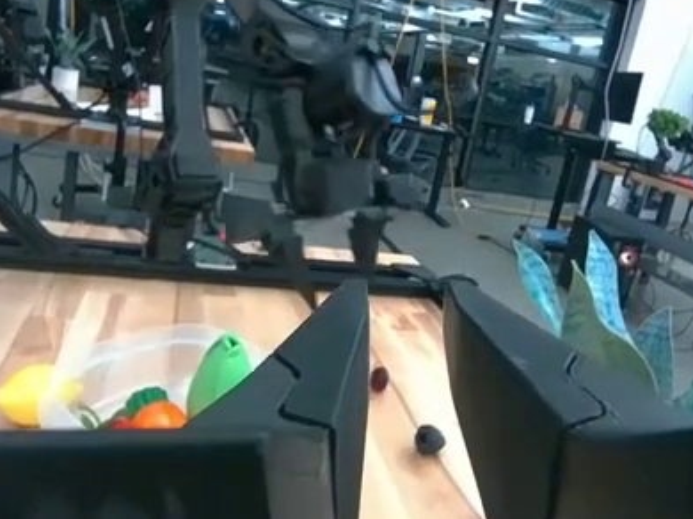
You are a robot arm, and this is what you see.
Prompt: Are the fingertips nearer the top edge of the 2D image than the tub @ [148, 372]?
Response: yes

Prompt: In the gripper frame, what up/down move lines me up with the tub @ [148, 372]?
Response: 24.7 centimetres down

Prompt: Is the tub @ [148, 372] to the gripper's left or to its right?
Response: left

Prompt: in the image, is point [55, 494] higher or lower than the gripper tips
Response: lower

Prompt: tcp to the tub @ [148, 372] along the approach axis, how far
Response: 30.9 centimetres

